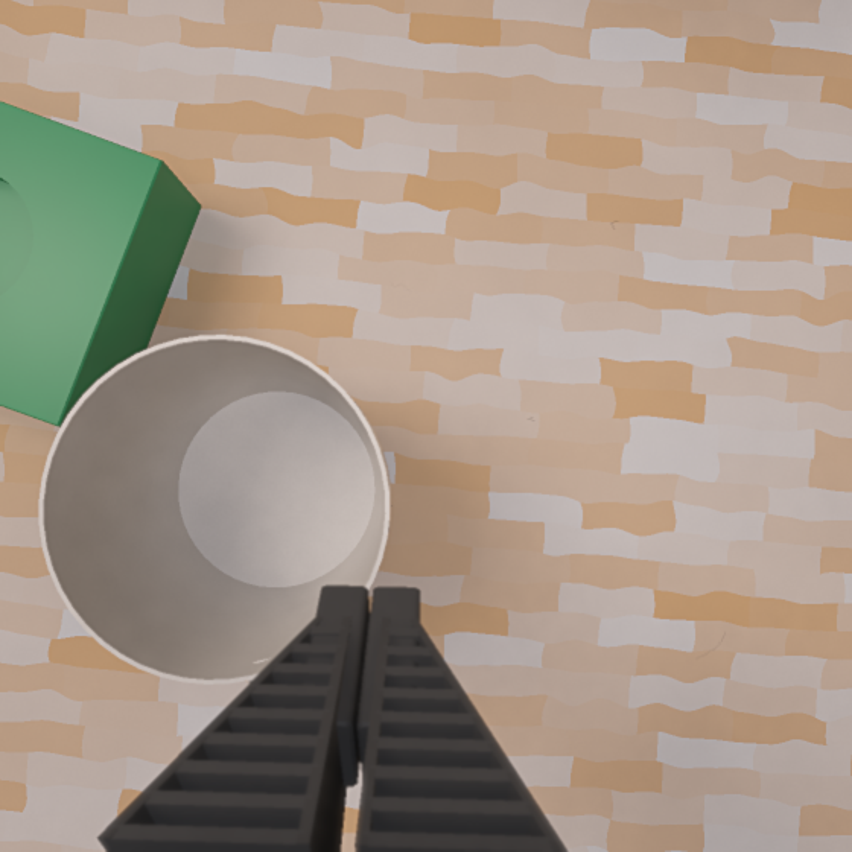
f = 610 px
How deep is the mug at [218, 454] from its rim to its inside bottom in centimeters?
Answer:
6.4
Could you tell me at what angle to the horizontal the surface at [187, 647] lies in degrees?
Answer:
89
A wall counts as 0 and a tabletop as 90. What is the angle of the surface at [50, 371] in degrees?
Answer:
90
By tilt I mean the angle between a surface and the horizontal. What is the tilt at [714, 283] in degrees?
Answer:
0
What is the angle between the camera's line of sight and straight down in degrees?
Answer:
3
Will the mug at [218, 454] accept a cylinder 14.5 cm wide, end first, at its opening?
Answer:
Nope
